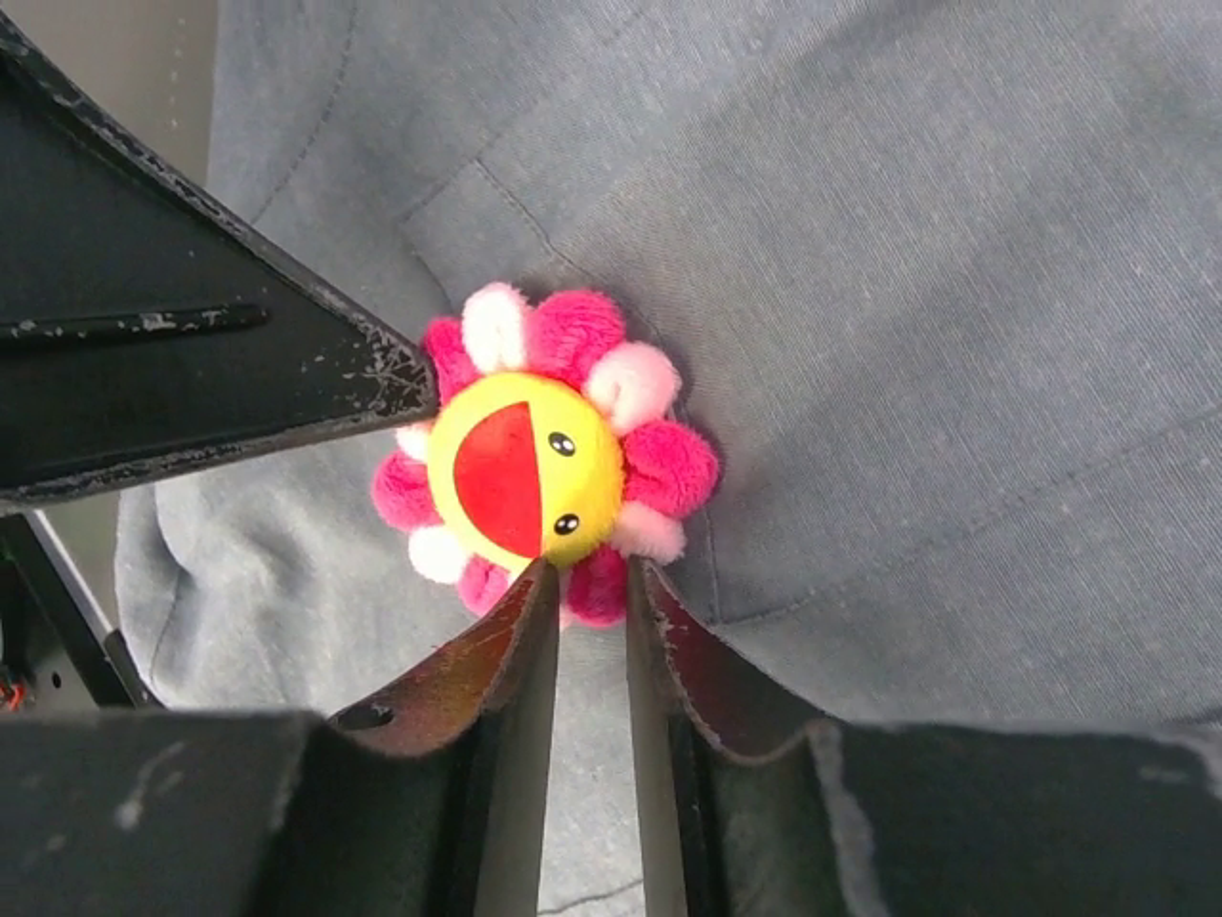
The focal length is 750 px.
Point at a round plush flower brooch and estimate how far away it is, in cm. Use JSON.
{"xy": [554, 457], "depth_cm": 13.6}
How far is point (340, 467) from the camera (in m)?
0.180
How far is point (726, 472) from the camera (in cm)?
13.8
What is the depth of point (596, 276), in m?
0.146
